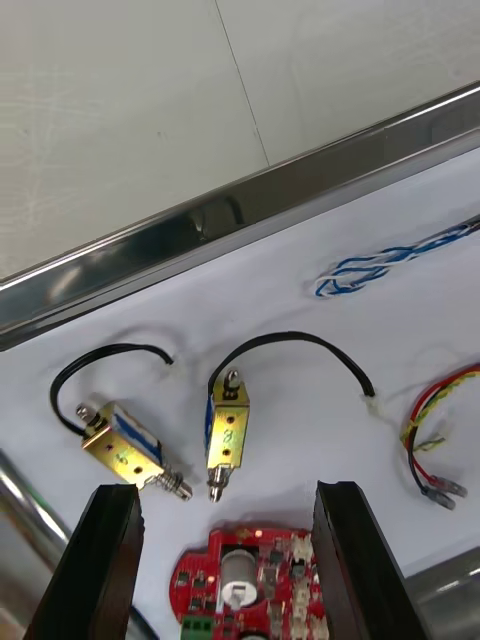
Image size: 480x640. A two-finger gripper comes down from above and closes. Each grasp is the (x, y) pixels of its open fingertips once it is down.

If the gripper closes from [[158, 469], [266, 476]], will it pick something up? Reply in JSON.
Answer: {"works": false, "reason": "blocked"}

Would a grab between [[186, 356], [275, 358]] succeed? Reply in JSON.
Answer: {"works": false, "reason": "misses"}

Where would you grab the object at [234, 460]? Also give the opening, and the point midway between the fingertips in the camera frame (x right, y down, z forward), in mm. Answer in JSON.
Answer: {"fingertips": [[186, 436], [254, 435]], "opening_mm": 28, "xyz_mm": [-4, 51, 159]}

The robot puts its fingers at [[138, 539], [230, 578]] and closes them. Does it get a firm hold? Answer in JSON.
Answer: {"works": false, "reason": "finger_hits_object"}

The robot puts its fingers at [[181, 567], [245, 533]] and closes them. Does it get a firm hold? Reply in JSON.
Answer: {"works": false, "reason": "misses"}

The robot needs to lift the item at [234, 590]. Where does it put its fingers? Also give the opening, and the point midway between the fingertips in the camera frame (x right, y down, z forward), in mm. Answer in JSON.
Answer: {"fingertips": [[193, 586], [277, 560]], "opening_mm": 38, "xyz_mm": [2, 116, 171]}

